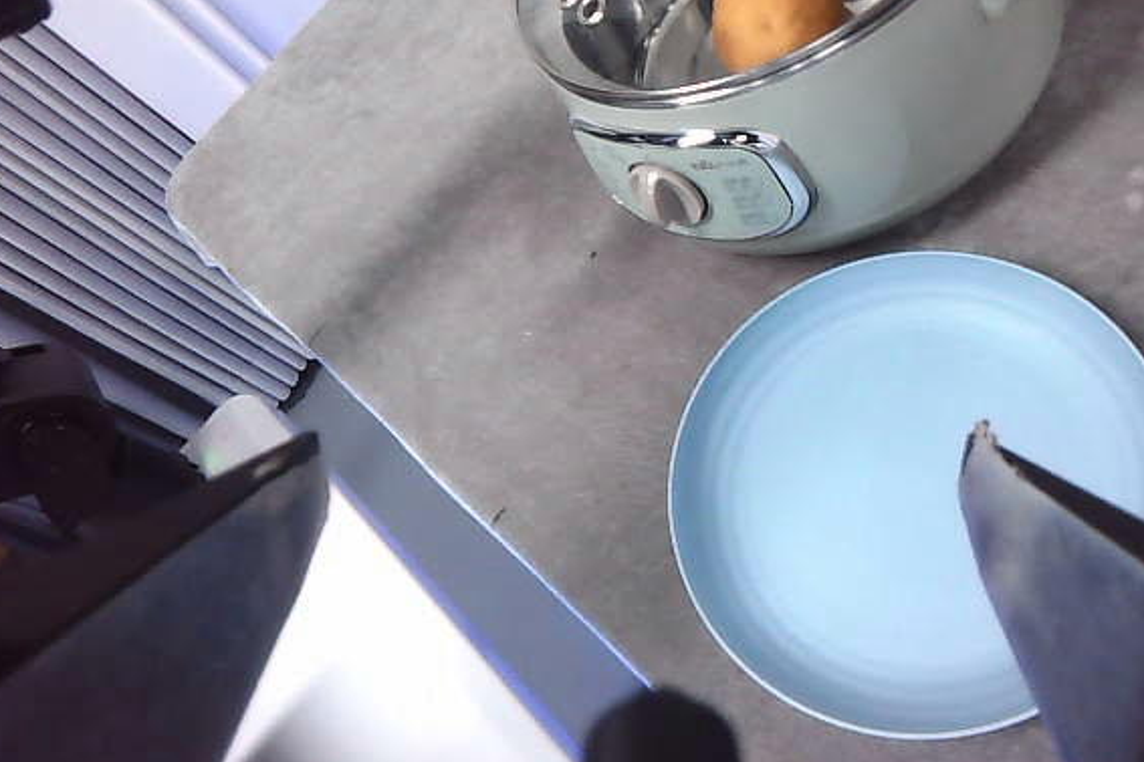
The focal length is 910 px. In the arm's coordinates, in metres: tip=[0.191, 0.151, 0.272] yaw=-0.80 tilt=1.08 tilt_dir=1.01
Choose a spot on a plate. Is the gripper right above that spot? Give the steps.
Plate: pixel (925, 488)
Where the gripper would land: below the image
Error right in the image ≈ 0.018 m
Error up in the image ≈ 0.102 m
Image right, in the arm's axes = (cos(yaw), sin(yaw)) = (cos(-0.80), sin(-0.80)) = (0.697, -0.717)
Image up, in the arm's axes = (-sin(yaw), cos(yaw)) = (0.717, 0.697)
Move = error right * image right + error up * image up = 0.018 * (0.697, -0.717) + 0.102 * (0.717, 0.697) = (0.086, 0.058) m
Goal = tip + move = (0.191, 0.151) + (0.086, 0.058) = (0.277, 0.209) m
Distance to move = sqrt(0.086^2 + 0.058^2) = 0.104 m
Lined up (within 0.02 m)? 0.104 >= 0.02, so no
